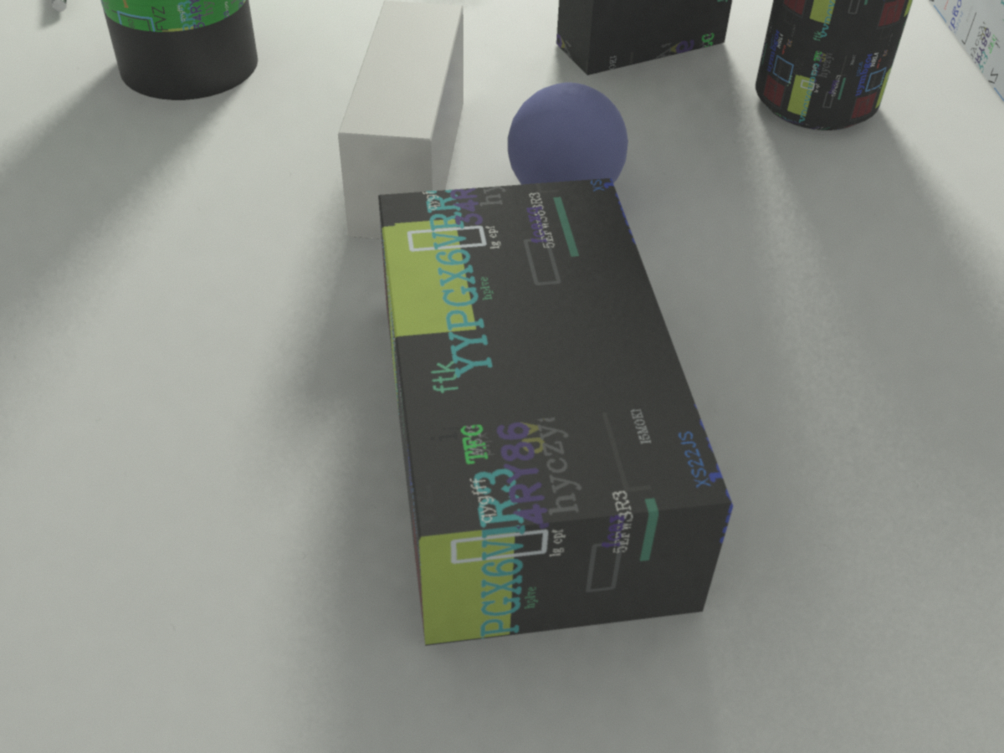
the ball seen at (567, 136) distance from lens - 0.481 m.
the box seen at (542, 415) compared to the block seen at (402, 110), nearer - The box.
the surface at (521, 484) depth from viewpoint - 0.327 m.
front-most of the surface at (996, 157), the surface at (689, 586) - The surface at (689, 586).
real distance the block seen at (402, 110) to the box seen at (542, 415) - 0.191 m.
the surface at (697, 381) z-depth - 0.443 m.
the surface at (385, 256) distance to camera - 0.402 m.
